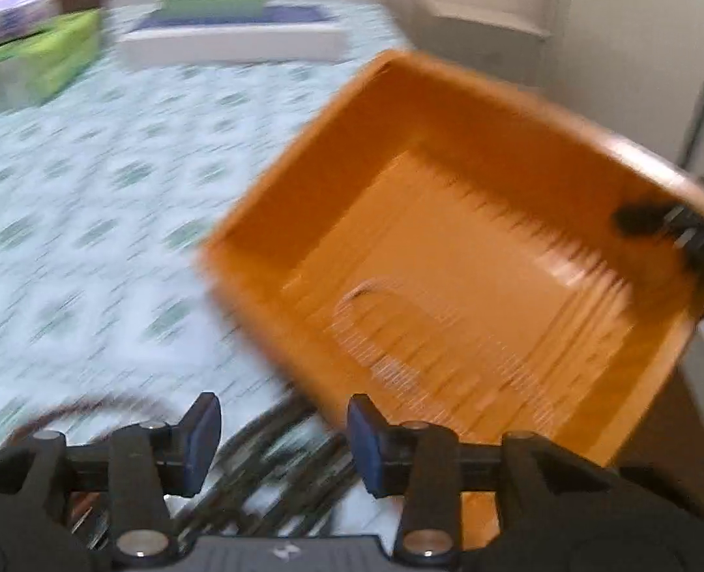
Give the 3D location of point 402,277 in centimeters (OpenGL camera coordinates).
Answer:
(3.4, 0.6, -32.7)

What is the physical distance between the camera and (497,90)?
0.272 m

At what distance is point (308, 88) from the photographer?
2.042 feet

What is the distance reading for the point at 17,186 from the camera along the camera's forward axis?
0.406 metres

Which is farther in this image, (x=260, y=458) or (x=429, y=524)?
(x=260, y=458)

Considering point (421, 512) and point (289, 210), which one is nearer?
point (421, 512)

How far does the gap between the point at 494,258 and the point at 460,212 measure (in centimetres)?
4.2

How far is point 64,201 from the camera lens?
0.395 m

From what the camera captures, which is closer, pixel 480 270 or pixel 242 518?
pixel 242 518

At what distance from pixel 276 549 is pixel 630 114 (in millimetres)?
1547

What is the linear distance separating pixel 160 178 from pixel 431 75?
0.279 m

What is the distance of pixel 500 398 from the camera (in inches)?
10.61

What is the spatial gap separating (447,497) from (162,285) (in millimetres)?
300

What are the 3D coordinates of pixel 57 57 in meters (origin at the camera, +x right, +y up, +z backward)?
(-0.428, 0.348, -0.569)

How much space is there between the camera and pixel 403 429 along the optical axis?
0.335 ft

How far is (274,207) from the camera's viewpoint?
0.319 metres

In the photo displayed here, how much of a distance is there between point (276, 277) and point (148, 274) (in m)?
0.097

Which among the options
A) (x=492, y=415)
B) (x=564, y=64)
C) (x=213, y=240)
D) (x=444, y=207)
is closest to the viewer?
(x=492, y=415)

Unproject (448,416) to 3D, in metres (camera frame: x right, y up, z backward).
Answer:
(0.057, -0.075, -0.271)

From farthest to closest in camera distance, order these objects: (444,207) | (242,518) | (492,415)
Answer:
(444,207)
(492,415)
(242,518)

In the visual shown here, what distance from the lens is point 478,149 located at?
1.054 feet

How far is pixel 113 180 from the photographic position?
1.405ft

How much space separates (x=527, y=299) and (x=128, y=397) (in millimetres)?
250
